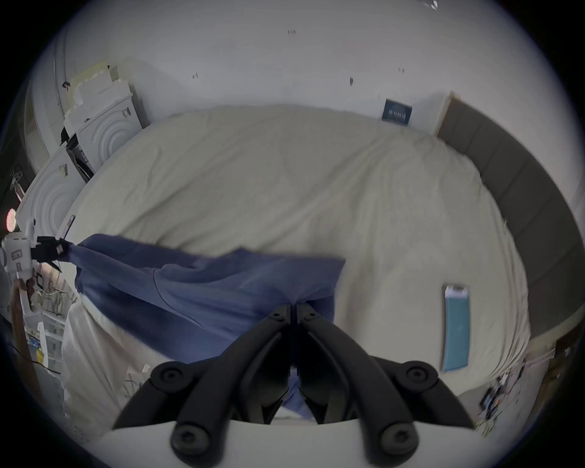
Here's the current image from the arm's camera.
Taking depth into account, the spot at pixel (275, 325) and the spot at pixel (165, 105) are 63.5 in apart.
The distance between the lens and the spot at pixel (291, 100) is 32.8 in.
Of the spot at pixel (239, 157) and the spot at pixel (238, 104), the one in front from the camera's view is the spot at pixel (239, 157).
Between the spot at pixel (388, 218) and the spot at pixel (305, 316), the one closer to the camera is the spot at pixel (305, 316).
